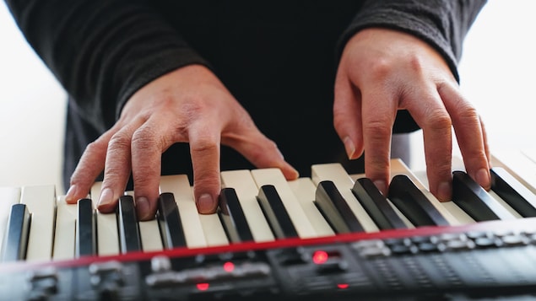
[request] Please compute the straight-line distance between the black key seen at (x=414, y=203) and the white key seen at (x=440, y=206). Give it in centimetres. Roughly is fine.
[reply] 2 centimeters.
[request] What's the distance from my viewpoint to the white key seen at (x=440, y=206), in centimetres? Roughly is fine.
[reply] 73 centimeters.
